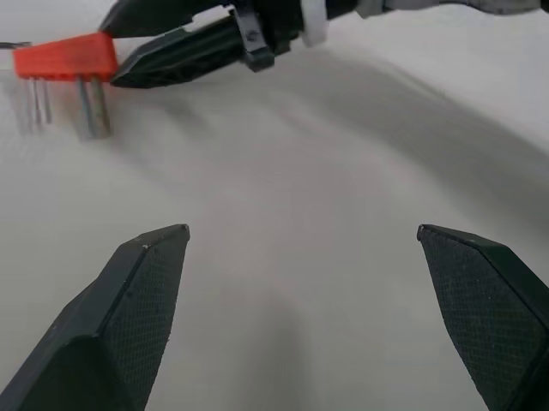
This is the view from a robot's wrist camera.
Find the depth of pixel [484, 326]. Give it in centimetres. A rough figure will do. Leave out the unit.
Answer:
7
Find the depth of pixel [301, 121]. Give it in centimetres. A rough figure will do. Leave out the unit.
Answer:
23
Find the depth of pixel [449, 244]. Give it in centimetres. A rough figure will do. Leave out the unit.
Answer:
9
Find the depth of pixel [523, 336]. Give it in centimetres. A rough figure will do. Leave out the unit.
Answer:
6
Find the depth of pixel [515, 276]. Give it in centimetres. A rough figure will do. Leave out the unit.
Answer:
7
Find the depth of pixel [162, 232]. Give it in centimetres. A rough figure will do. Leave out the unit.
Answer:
9
